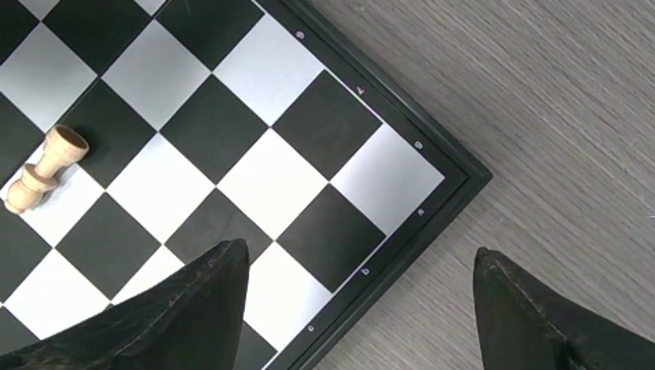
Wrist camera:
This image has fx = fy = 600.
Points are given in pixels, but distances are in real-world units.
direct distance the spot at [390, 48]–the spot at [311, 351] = 5.7 inches
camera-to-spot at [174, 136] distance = 10.6 inches
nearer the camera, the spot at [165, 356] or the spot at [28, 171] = The spot at [165, 356]
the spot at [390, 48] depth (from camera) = 11.0 inches
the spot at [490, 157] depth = 10.9 inches
